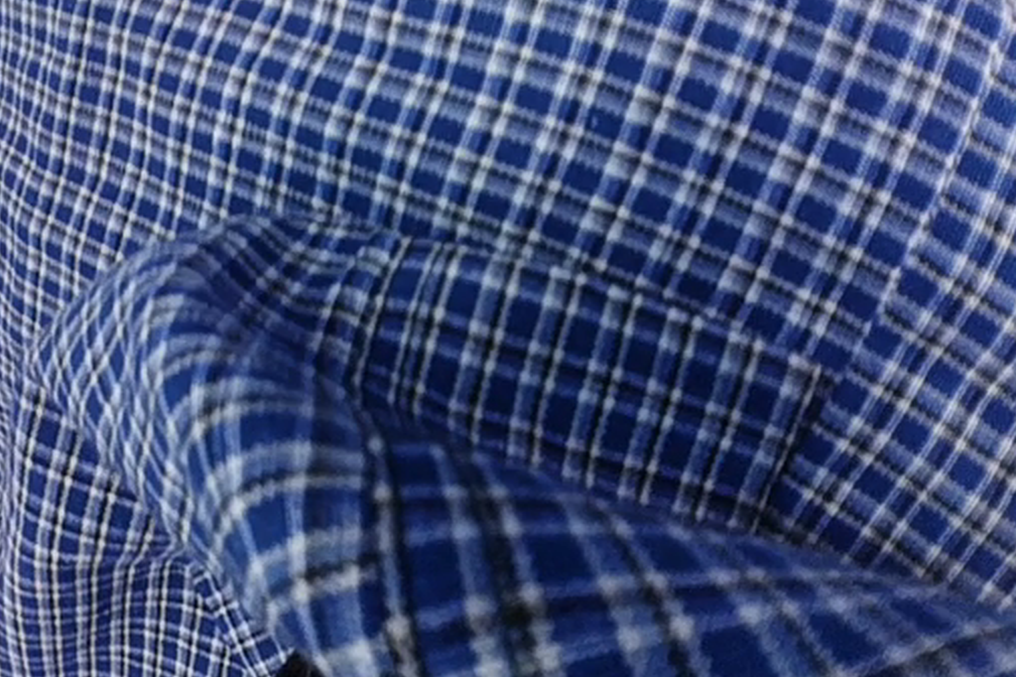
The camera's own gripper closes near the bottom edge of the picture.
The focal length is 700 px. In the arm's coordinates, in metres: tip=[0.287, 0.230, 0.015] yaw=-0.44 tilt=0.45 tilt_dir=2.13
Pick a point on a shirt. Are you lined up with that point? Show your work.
Shirt: at (517, 279)
Going straight down, the gripper lands at: (490, 609)
Error right in the picture ≈ 0.005 m
Error up in the picture ≈ 0.057 m
Picture right, in the arm's axes = (cos(yaw), sin(yaw)) = (cos(-0.44), sin(-0.44)) = (0.905, -0.426)
Picture up, in the arm's axes = (-sin(yaw), cos(yaw)) = (0.426, 0.905)
Move = error right · picture right + error up · picture up = 0.005 · (0.905, -0.426) + 0.057 · (0.426, 0.905) = (0.029, 0.049) m
Target = tip + move = (0.287, 0.230) + (0.029, 0.049) = (0.316, 0.279) m
Distance to move = √(0.029² + 0.049²) = 0.057 m
Lined up (within 0.02 m)? 0.057 ≥ 0.02, so no
